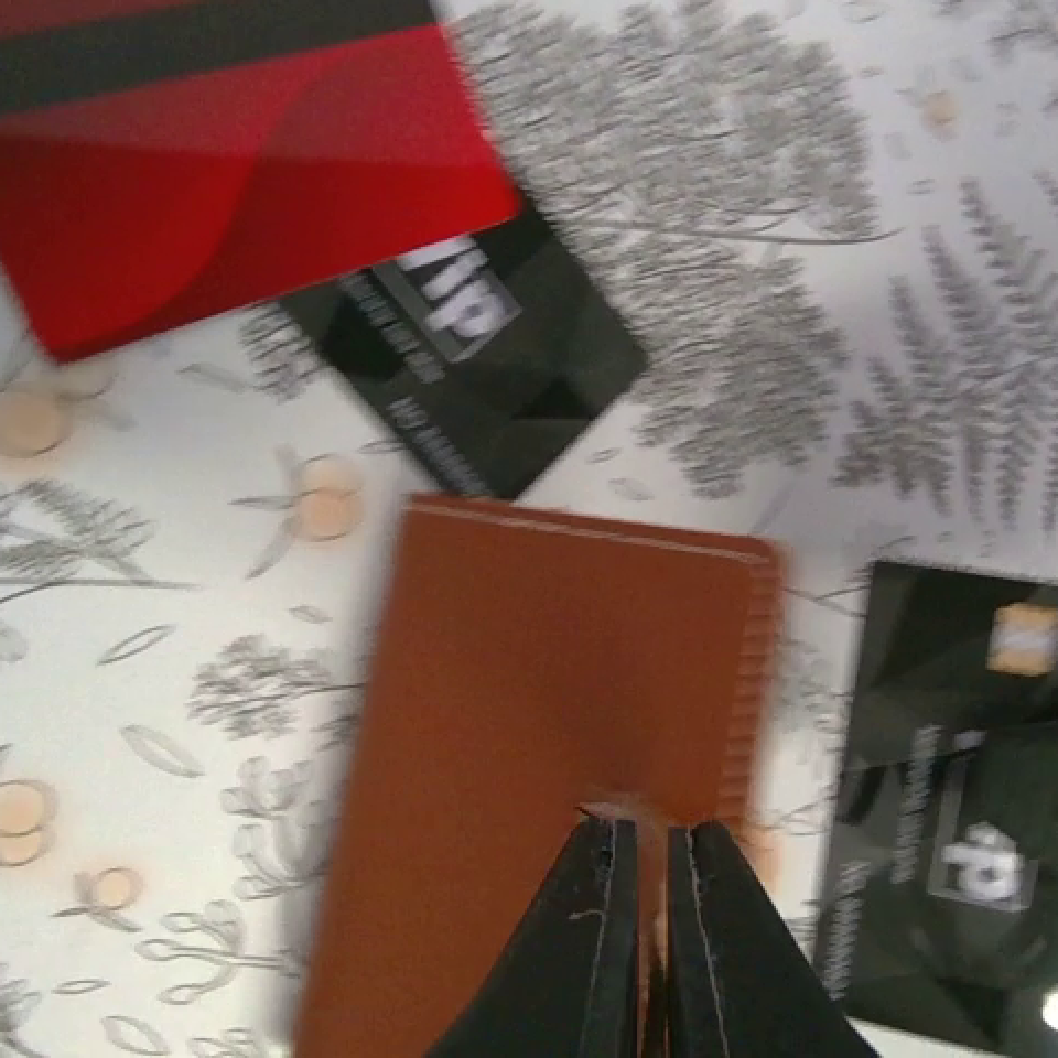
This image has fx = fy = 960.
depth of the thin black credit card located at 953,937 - 16.6 cm.
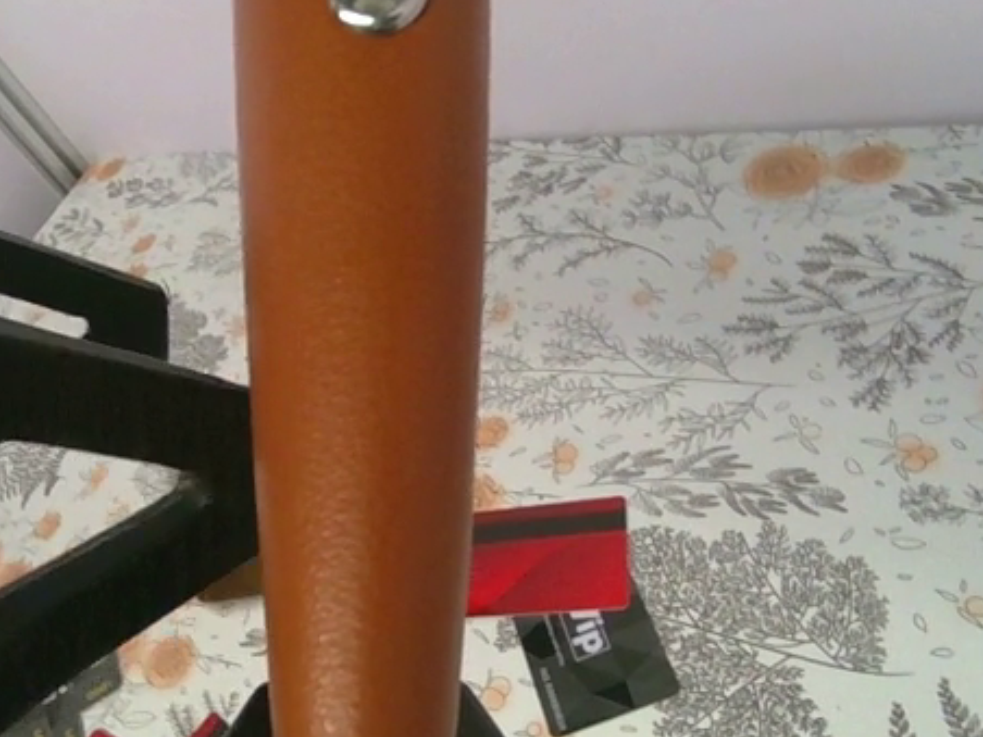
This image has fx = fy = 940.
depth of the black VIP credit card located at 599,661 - 37.9 cm.
